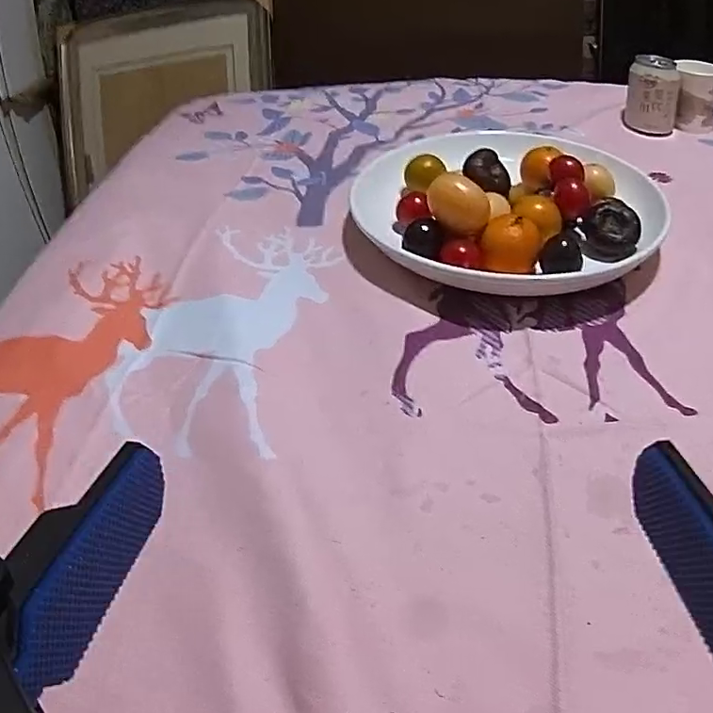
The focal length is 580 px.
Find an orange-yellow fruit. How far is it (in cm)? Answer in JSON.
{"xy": [454, 196], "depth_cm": 38.5}
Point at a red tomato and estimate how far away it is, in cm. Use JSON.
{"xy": [564, 167], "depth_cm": 45.0}
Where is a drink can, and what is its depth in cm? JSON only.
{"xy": [653, 94], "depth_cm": 62.3}
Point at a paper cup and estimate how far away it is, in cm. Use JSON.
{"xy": [700, 77], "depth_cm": 61.4}
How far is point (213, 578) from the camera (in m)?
0.23
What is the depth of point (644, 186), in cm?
46.5
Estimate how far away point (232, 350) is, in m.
0.35
